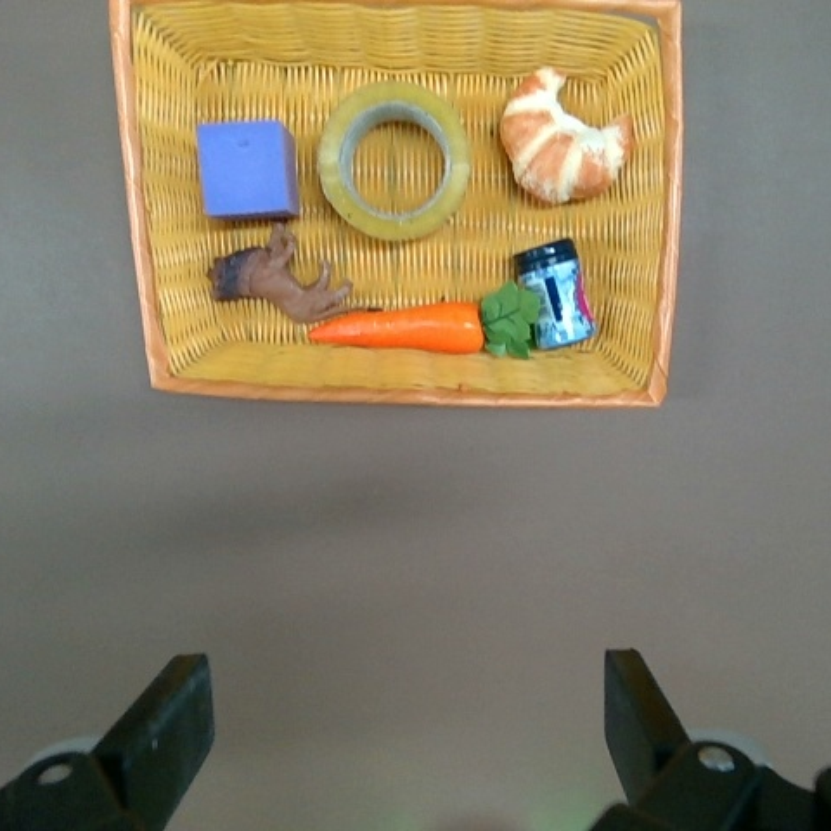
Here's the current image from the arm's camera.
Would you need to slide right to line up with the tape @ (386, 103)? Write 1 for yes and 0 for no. 0
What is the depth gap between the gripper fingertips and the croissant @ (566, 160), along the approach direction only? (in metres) 0.347 metres
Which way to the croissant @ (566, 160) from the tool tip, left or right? Right
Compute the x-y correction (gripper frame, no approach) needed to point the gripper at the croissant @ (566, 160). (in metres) Right by 0.096 metres, then up by 0.209 metres
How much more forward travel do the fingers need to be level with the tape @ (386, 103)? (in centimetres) 34.6 centimetres
